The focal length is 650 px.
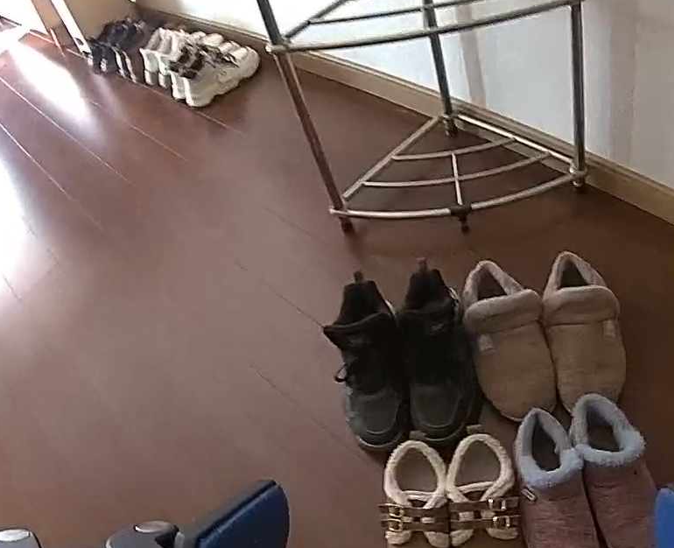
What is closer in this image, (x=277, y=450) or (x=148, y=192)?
(x=277, y=450)

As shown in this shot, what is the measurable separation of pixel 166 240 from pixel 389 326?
72.2 centimetres

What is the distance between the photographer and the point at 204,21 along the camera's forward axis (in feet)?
6.749

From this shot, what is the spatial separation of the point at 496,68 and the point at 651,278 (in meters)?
0.521

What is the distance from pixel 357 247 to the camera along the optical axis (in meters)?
1.326

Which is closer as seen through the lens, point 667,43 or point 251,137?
point 667,43

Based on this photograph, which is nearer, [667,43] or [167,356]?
[667,43]

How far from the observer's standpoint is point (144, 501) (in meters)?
1.108

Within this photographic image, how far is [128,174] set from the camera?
1734 millimetres

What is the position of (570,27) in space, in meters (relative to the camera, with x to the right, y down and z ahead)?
(0.383, -0.438, 1.031)

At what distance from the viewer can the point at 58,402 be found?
4.298 ft

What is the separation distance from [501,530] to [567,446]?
5.92 inches

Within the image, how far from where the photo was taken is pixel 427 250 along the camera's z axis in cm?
126.4

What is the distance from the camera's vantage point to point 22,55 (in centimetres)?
265.4

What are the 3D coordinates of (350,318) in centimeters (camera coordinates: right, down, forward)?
(2.2, 7.1, 106.6)

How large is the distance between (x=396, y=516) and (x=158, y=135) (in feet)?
4.382

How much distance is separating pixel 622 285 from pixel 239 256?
78.7 centimetres

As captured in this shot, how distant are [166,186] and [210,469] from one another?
2.634 feet

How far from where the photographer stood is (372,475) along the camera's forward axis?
3.328ft

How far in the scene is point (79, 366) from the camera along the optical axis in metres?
1.356

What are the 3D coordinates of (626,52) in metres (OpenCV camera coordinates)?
(0.462, -0.383, 0.975)
